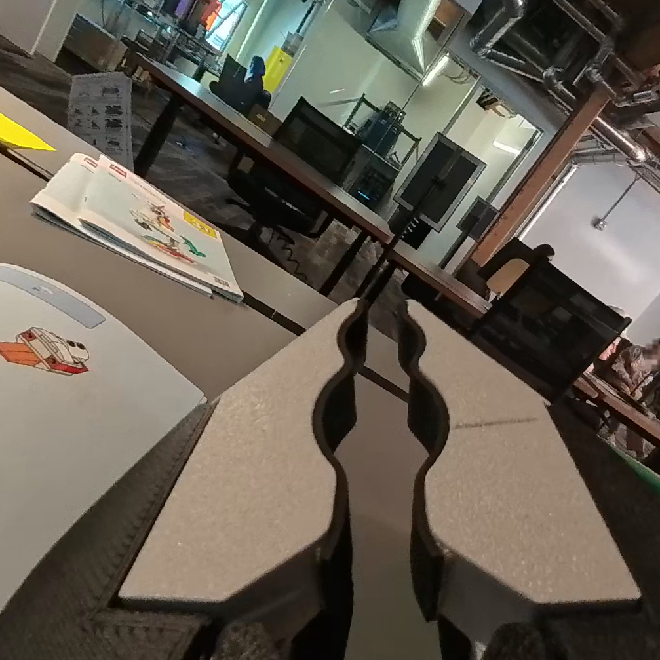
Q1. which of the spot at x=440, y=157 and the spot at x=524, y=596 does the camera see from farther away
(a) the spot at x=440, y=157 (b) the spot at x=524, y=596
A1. a

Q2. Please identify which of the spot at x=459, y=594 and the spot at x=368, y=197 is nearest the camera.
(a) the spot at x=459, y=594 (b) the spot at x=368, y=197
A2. a

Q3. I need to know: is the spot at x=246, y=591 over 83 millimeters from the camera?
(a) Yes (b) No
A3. b

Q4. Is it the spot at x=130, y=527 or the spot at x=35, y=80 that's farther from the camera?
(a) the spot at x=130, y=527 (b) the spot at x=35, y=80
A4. b

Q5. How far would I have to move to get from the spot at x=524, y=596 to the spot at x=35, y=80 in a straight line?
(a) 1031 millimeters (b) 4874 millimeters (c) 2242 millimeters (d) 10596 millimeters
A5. b

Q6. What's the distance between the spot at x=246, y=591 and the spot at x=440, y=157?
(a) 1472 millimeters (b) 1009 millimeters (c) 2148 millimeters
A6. c

